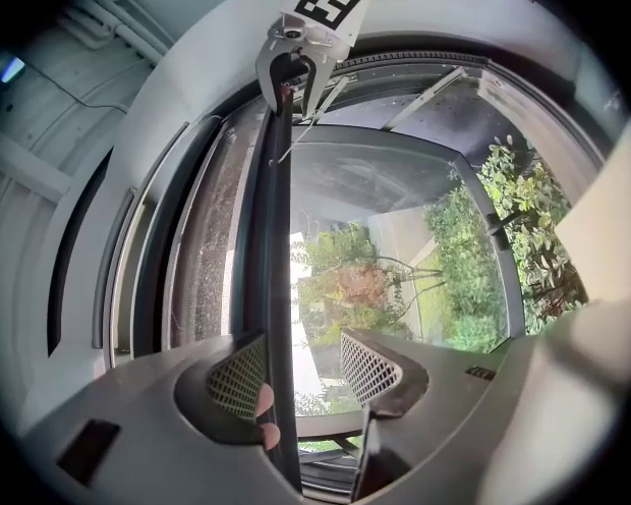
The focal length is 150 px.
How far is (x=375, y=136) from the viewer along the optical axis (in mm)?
389

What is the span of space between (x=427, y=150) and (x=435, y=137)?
61mm

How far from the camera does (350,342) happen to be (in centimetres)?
9.4

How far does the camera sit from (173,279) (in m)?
0.162

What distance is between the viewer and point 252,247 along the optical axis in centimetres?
11.6

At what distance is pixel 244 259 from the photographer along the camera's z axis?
0.374 feet

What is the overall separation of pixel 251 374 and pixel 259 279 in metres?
0.066

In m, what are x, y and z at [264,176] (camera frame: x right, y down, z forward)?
(-0.049, -0.072, 0.134)

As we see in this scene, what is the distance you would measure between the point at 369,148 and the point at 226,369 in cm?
57.3

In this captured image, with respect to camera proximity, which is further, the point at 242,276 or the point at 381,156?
the point at 381,156

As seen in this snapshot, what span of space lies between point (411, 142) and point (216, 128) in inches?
22.51

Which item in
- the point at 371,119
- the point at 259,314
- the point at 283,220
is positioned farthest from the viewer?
the point at 371,119

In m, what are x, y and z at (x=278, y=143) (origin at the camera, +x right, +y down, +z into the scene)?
(-0.040, -0.119, 0.145)

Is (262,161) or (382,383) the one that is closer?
(382,383)

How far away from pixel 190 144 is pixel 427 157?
2.338ft

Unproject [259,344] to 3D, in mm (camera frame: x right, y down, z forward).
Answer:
(-38, 62, 91)

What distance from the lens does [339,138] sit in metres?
0.396

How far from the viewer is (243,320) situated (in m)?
0.104

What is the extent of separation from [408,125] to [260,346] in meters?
0.628

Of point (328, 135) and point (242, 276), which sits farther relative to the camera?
point (328, 135)

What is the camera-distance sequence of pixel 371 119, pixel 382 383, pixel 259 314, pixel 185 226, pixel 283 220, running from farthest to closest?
pixel 371 119
pixel 185 226
pixel 283 220
pixel 259 314
pixel 382 383

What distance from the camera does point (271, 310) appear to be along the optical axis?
0.354ft

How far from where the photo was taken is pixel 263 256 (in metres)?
0.115
